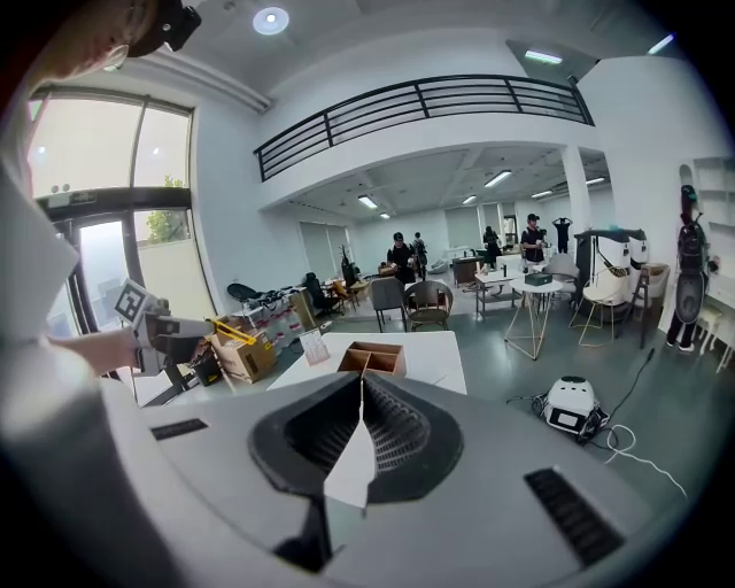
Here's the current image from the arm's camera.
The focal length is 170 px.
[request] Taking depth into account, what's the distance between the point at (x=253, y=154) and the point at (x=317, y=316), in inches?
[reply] 155.0 in.
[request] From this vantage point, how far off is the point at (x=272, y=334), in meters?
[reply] 2.317 m.
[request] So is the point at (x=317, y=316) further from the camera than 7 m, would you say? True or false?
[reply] False.
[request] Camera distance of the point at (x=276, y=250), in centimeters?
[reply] 329.7 cm.
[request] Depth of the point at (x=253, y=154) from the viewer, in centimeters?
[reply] 263.5 cm.
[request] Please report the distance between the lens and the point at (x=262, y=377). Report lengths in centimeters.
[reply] 183.7 cm.
